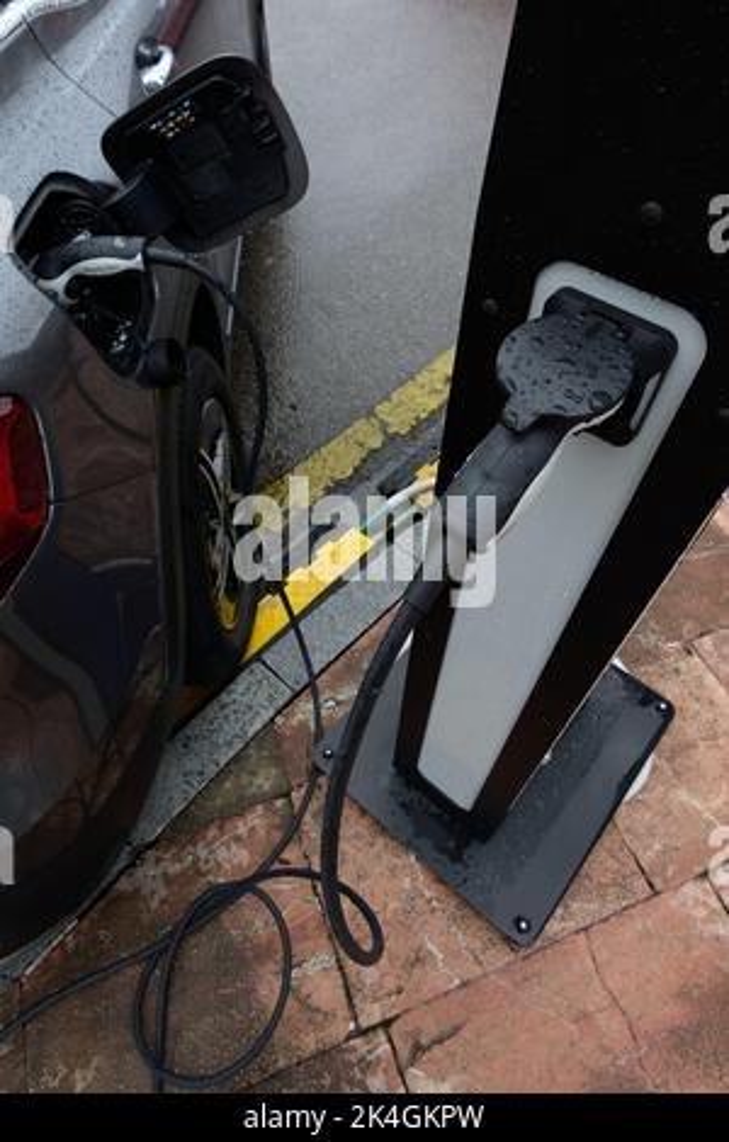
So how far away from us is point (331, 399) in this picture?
It's about 85.9 in away.

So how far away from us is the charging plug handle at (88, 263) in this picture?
It's about 47.4 in away.

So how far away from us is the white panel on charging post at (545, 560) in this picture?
It's about 44.9 in away.

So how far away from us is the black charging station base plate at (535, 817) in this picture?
It's about 61.7 in away.

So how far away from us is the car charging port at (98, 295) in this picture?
It's about 49.9 in away.

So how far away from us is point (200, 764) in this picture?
It's about 64.3 in away.

